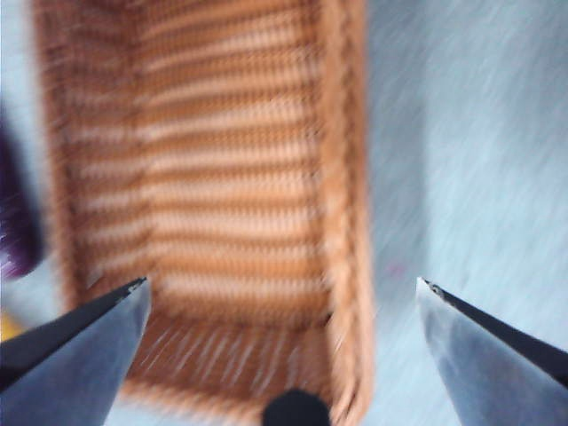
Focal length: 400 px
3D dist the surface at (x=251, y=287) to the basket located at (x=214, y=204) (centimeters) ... 6
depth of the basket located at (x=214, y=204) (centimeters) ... 26
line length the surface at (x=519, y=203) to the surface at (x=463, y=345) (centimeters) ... 15
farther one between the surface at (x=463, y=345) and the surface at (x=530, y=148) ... surface at (x=530, y=148)
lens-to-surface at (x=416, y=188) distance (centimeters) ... 23
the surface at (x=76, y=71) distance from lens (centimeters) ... 23
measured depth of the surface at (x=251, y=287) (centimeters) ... 26
